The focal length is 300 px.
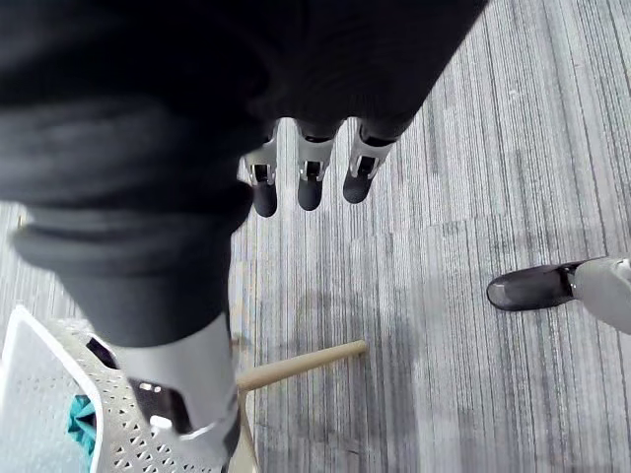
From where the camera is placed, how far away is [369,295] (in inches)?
26.66

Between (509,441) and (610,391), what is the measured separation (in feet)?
0.570

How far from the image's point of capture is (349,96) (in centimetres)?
7.3

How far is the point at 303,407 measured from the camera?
29.61 inches

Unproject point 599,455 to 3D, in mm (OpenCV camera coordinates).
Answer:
(444, 310, 436)

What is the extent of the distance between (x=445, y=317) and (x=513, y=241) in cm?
18.4

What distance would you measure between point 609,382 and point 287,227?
71.0cm

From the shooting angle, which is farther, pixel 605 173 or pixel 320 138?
pixel 605 173

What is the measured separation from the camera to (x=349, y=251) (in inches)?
28.30

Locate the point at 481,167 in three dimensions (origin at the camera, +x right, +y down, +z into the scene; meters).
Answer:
(0.335, -0.162, 0.572)

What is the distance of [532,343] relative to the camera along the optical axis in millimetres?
501

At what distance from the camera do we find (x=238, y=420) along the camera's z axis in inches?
3.60

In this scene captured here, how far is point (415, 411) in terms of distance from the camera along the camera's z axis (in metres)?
0.594

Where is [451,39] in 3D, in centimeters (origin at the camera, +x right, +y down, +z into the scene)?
(3.0, -4.4, 6.2)

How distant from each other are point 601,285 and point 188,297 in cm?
48.2

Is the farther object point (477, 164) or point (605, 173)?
point (477, 164)

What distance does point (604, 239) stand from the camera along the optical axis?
1.515 ft

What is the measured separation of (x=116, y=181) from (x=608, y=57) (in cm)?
75.5

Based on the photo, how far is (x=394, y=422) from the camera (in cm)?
61.6

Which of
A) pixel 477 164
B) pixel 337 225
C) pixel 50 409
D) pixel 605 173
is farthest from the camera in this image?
pixel 337 225

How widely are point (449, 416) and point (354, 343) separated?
215 mm

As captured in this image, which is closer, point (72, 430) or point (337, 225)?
point (72, 430)

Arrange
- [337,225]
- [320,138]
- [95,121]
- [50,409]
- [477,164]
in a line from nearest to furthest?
[95,121] → [320,138] → [50,409] → [477,164] → [337,225]
